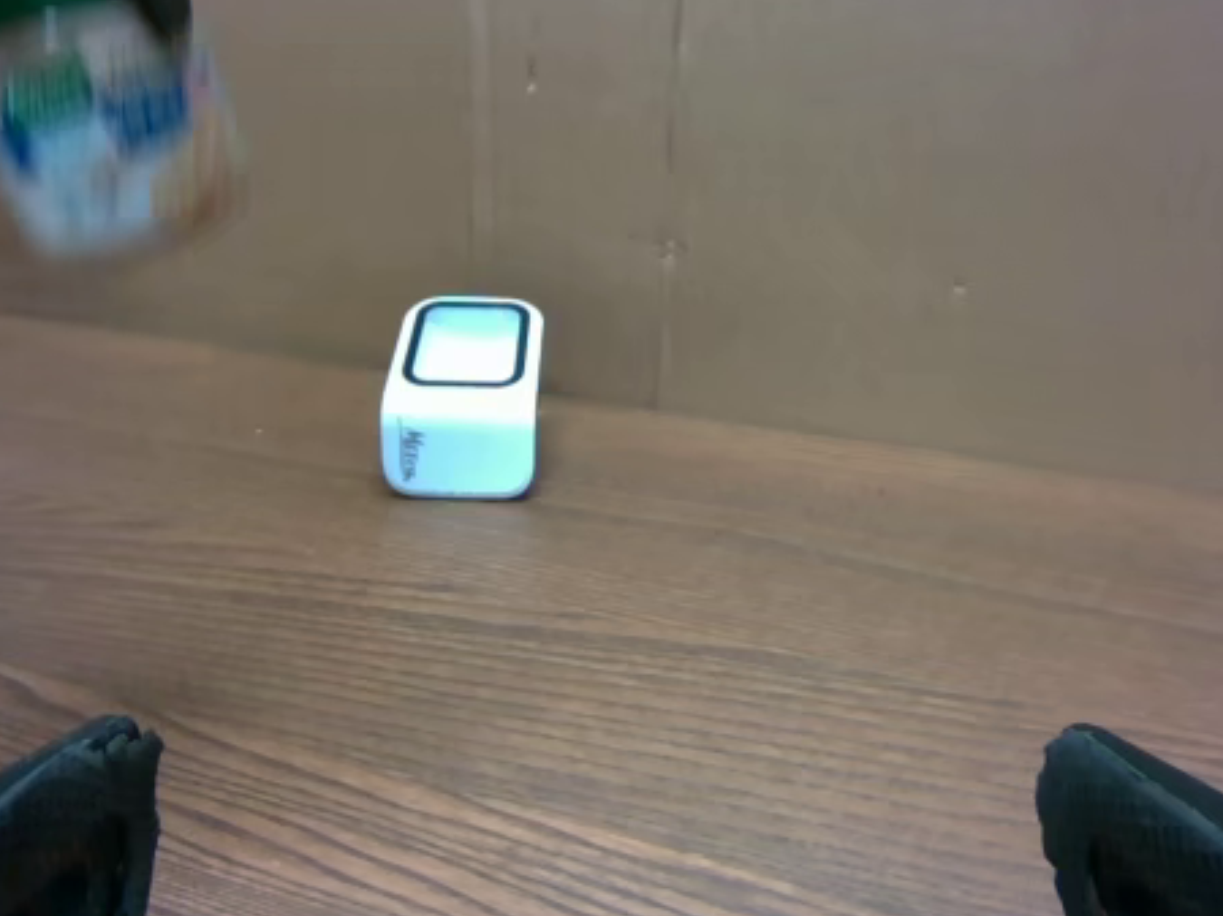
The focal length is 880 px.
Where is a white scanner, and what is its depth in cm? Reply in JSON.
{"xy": [466, 398], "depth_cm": 51.0}
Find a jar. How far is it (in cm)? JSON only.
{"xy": [80, 80], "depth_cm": 22.0}
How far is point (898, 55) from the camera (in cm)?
52.3
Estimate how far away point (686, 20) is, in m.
0.55
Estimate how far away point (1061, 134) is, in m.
0.51
